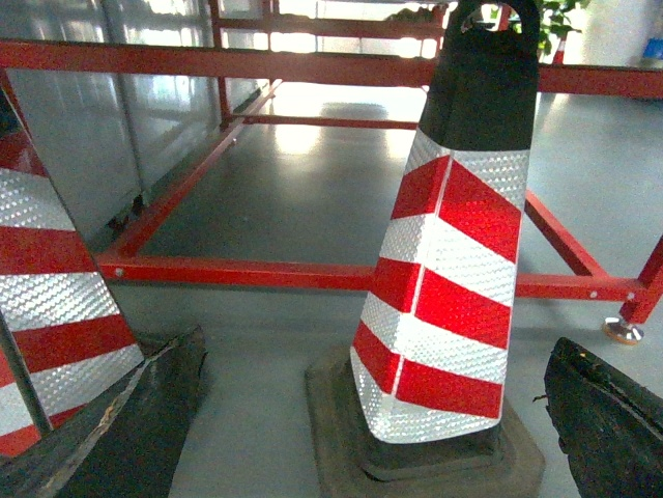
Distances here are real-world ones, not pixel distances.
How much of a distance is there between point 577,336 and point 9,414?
1034 millimetres

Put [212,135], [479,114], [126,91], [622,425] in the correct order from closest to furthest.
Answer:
[622,425], [479,114], [126,91], [212,135]

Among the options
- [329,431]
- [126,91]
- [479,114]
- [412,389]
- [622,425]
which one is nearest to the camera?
[622,425]

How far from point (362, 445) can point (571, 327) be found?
62.9 cm

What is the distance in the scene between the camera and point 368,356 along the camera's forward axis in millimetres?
642

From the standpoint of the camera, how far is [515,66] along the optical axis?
416 millimetres

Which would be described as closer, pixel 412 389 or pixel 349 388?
pixel 412 389

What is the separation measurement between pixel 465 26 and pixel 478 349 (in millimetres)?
385

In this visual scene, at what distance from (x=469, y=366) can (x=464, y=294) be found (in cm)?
11.8

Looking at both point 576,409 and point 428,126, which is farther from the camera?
point 428,126

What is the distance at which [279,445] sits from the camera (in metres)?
0.69

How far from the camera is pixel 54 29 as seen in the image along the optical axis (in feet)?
2.90

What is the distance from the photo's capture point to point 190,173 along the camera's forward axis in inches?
53.39

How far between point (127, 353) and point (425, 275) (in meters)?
0.45

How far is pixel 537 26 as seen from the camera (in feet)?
1.36

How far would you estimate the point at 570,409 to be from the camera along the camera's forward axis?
0.09 meters

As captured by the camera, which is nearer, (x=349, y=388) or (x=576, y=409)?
(x=576, y=409)

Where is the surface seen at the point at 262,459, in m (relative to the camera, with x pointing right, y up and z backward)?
(-0.127, -0.322, -0.670)

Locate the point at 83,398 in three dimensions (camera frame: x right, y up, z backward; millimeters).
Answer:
(-335, -182, -540)

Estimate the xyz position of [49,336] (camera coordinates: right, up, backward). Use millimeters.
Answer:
(-354, -94, -504)

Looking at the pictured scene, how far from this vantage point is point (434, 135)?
0.46 metres

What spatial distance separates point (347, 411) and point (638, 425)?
2.246 ft

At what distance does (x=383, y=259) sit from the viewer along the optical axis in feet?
1.93
